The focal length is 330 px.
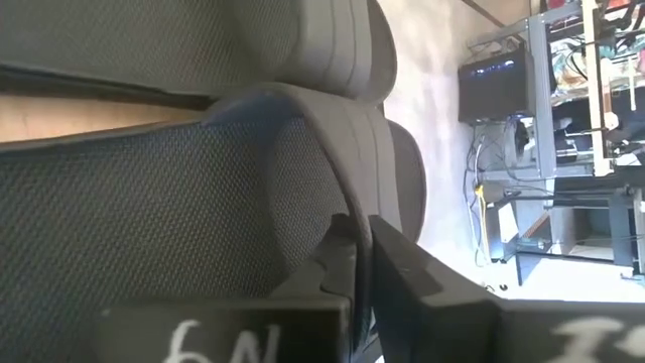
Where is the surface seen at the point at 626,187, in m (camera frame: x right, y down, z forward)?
(2.466, 0.056, 2.645)

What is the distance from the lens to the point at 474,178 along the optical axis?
3076 mm

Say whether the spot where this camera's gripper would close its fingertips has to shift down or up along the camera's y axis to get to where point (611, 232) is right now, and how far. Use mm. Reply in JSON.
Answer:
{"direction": "down", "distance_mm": 413}

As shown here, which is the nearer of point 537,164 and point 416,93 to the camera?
point 416,93

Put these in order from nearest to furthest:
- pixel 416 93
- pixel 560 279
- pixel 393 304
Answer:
pixel 393 304
pixel 416 93
pixel 560 279

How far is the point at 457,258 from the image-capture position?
2.77 meters

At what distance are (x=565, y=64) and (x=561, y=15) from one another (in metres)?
0.43

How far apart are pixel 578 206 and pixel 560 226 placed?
56.5 cm

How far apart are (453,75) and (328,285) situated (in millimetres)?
3152

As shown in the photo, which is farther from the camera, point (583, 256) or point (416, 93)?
point (583, 256)

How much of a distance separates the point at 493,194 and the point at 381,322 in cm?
362.7

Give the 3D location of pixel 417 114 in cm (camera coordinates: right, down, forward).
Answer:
(68.8, -48.1, 239.4)

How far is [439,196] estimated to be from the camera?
2589mm

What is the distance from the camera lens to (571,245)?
3.38 m

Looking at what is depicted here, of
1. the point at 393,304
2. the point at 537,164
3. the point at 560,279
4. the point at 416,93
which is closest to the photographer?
the point at 393,304

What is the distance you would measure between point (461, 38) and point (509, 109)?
2.727 feet

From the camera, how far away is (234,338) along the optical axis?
0.04m

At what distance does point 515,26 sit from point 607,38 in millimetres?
693

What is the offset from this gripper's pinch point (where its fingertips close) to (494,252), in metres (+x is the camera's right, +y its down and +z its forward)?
(1.663, 0.690, 3.088)

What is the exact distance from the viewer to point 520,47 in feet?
8.93

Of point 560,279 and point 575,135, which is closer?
point 575,135

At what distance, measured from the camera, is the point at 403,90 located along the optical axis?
2.27m

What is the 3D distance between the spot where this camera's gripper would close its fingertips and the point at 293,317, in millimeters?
76

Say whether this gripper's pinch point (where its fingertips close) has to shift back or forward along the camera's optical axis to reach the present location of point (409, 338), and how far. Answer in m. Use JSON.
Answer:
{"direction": "back", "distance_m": 0.049}

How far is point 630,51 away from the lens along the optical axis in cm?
251.4

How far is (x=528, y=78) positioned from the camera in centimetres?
262.4

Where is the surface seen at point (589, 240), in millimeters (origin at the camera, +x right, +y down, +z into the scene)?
(2692, 611, 3292)
